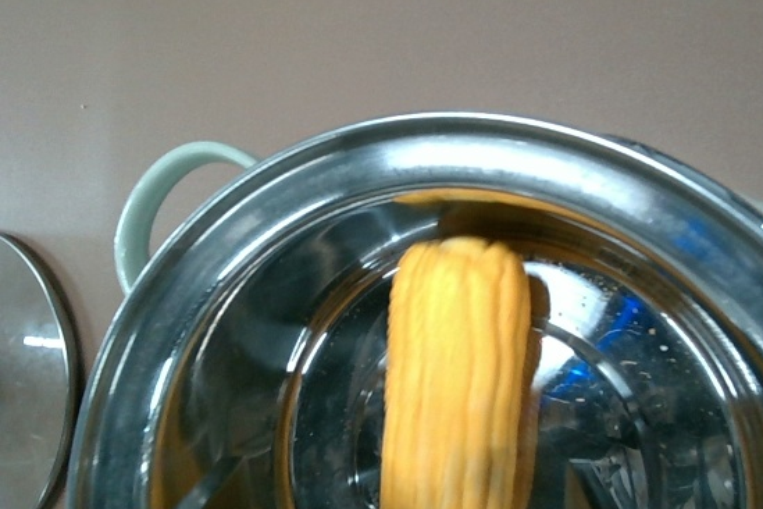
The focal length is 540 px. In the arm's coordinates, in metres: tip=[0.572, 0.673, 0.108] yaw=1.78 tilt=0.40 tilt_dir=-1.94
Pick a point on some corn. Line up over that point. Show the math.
Corn: at (459, 435)
Going straight down, the gripper lands at: (427, 464)
Gap right in the picture: about 0.011 m
Gap up in the picture: about 0.009 m
Picture right, in the arm's axes = (cos(yaw), sin(yaw)) = (cos(1.78), sin(1.78)) = (-0.208, 0.978)
Picture up, in the arm's axes = (-sin(yaw), cos(yaw)) = (-0.978, -0.208)
Move = gap right * picture right + gap up * picture up = 0.011 * (-0.208, 0.978) + 0.009 * (-0.978, -0.208) = (-0.011, 0.009) m
Target = tip + move = (0.572, 0.673) + (-0.011, 0.009) = (0.561, 0.682) m
Distance to move = sqrt((-0.011)^2 + 0.009^2) = 0.014 m
Already lined up (within 0.02 m)? 0.014 < 0.02, so yes
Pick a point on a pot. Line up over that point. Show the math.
Pot: at (712, 372)
Going straight down, the gripper lands at: (427, 464)
Gap right in the picture: about 0.091 m
Gap up in the picture: about 0.028 m
Picture right, in the arm's axes = (cos(yaw), sin(yaw)) = (cos(1.78), sin(1.78)) = (-0.208, 0.978)
Picture up, in the arm's axes = (-sin(yaw), cos(yaw)) = (-0.978, -0.208)
Move = gap right * picture right + gap up * picture up = 0.091 * (-0.208, 0.978) + 0.028 * (-0.978, -0.208) = (-0.046, 0.083) m
Target = tip + move = (0.572, 0.673) + (-0.046, 0.083) = (0.526, 0.756) m
Distance to move = sqrt((-0.046)^2 + 0.083^2) = 0.095 m
Already lined up (within 0.02 m)? 0.095 >= 0.02, so no
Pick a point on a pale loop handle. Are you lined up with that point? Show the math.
Pale loop handle: at (161, 177)
Going straight down, the gripper lands at: (427, 464)
Gap right in the picture: about -0.090 m
Gap up in the picture: about 0.099 m
Picture right, in the arm's axes = (cos(yaw), sin(yaw)) = (cos(1.78), sin(1.78)) = (-0.208, 0.978)
Picture up, in the arm's axes = (-sin(yaw), cos(yaw)) = (-0.978, -0.208)
Move = gap right * picture right + gap up * picture up = -0.090 * (-0.208, 0.978) + 0.099 * (-0.978, -0.208) = (-0.078, -0.109) m
Target = tip + move = (0.572, 0.673) + (-0.078, -0.109) = (0.494, 0.564) m
Distance to move = sqrt((-0.078)^2 + (-0.109)^2) = 0.134 m
Lined up (within 0.02 m)? 0.134 >= 0.02, so no
